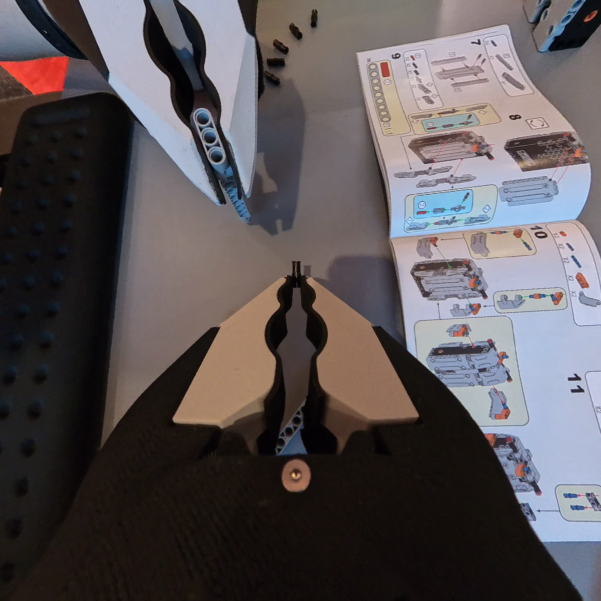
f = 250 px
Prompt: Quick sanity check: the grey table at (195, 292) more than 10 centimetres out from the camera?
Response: yes

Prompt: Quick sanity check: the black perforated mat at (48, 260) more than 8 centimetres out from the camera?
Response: yes

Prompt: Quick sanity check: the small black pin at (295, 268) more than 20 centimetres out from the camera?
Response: no

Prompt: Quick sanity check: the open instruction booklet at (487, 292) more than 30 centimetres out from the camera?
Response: no

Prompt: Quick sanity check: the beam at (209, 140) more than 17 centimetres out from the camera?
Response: no

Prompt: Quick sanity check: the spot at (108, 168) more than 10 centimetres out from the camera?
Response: yes

